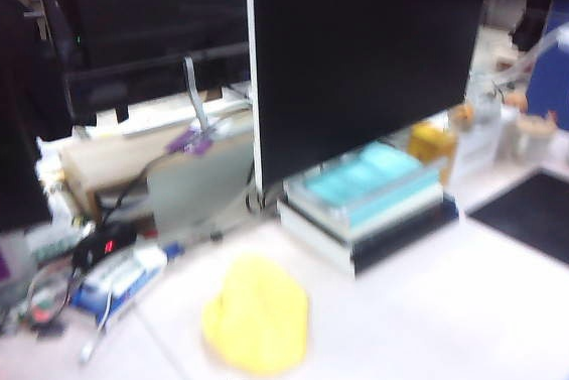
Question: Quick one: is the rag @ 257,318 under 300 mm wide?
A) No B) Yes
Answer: B

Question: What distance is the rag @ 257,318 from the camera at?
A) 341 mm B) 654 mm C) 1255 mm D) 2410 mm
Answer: B

